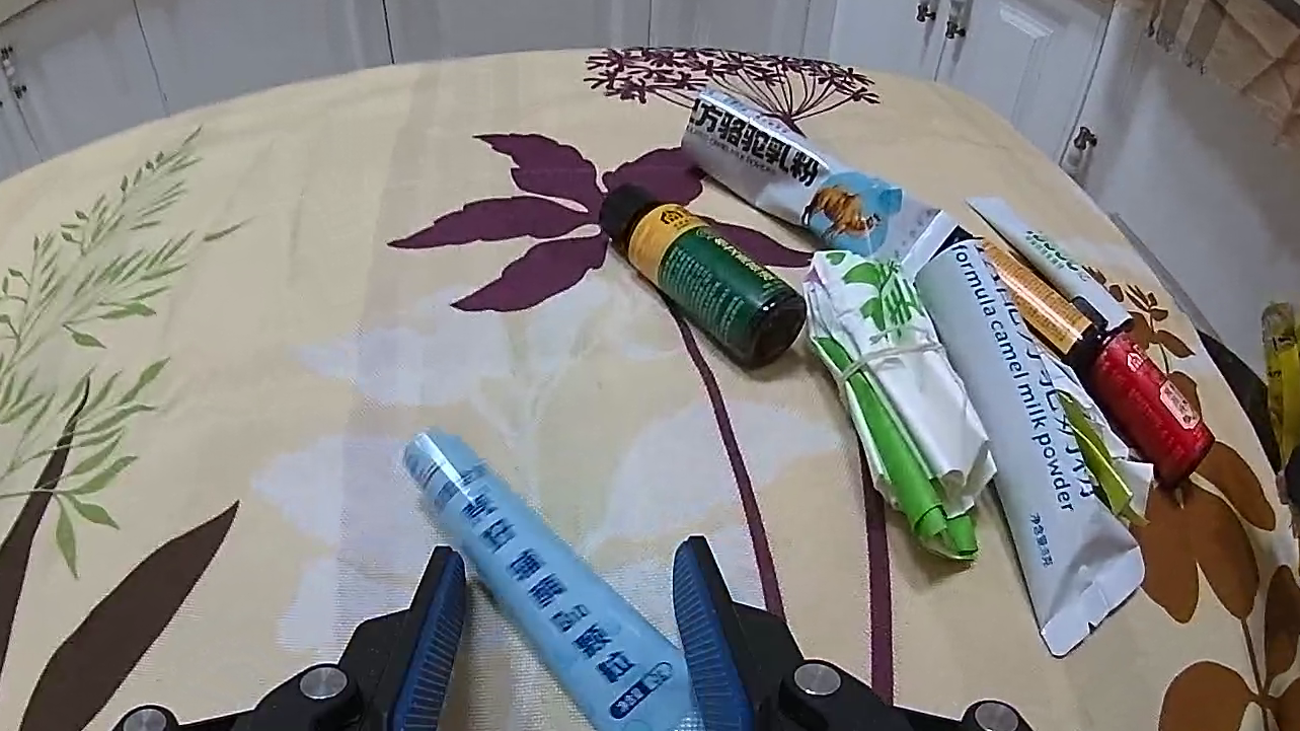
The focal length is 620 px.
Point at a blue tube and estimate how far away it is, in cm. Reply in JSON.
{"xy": [618, 668], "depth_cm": 10.6}
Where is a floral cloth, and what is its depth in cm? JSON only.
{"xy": [100, 471], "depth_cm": 14.0}
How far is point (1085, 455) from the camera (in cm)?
12.0
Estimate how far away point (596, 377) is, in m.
0.159
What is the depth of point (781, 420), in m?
0.150
